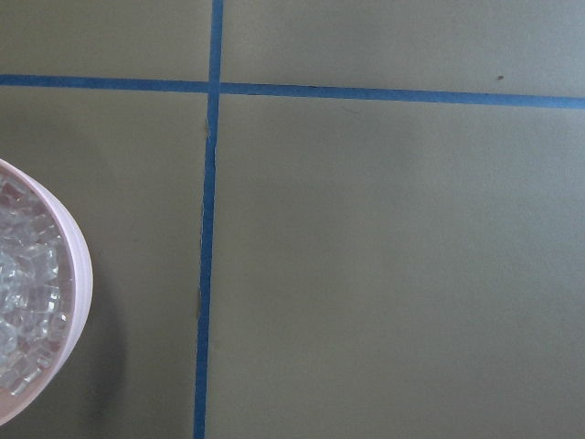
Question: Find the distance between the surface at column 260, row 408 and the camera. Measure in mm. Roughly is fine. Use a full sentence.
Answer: Looking through the camera, the surface at column 260, row 408 is about 372mm away.

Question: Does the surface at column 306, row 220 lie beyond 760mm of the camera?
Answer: No

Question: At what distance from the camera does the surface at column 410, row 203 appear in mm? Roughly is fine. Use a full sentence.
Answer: The surface at column 410, row 203 appears at a camera distance of 382mm.

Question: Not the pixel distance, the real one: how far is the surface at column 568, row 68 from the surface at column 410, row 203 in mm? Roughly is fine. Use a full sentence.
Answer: Going straight from the surface at column 568, row 68 to the surface at column 410, row 203 covers 193mm.

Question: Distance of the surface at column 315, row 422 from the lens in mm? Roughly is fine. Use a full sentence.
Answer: The camera depth at the surface at column 315, row 422 is 374mm.

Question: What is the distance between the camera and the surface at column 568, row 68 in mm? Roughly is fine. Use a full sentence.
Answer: The distance from the camera to the surface at column 568, row 68 is 388mm.

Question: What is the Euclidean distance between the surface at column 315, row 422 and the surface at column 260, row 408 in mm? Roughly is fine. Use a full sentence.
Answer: A string stretched from the surface at column 315, row 422 to the surface at column 260, row 408 would measure 51mm.

